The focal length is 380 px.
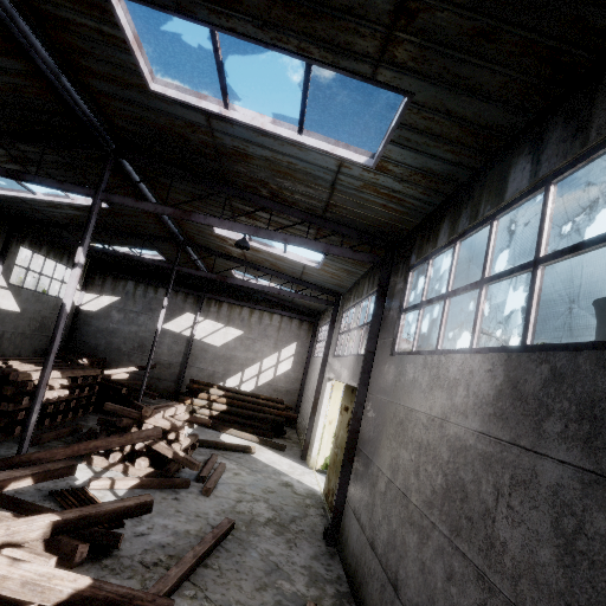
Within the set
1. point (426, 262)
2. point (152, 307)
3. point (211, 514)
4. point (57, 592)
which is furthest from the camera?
point (152, 307)

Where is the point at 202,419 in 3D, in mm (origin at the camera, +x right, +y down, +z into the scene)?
(-3526, 4098, 12941)

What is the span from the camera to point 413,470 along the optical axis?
5.98 meters

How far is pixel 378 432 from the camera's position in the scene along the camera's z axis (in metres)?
8.10

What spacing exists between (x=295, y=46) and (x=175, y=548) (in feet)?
29.5

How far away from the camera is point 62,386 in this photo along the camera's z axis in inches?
532

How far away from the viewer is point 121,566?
20.9 feet

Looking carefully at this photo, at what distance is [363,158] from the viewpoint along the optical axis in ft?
23.7

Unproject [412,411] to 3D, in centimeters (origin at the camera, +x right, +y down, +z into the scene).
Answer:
(188, 189, 660)

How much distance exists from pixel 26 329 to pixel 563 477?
2420cm

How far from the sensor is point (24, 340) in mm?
20040

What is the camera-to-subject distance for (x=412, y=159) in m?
6.72

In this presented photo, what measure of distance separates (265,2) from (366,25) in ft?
4.11

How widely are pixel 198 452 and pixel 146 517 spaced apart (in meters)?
6.06

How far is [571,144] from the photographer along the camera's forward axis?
4233 millimetres

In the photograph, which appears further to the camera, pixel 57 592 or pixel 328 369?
pixel 328 369

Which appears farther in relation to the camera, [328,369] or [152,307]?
[152,307]

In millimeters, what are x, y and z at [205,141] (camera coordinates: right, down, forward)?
(-2167, -3527, 8367)

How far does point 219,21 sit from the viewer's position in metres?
5.18

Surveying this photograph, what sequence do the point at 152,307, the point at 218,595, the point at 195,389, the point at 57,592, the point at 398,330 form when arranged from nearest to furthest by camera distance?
the point at 57,592, the point at 218,595, the point at 398,330, the point at 195,389, the point at 152,307

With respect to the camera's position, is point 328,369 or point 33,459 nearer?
point 33,459

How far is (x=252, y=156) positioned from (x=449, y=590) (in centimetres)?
814

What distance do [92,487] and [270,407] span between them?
12.2 metres
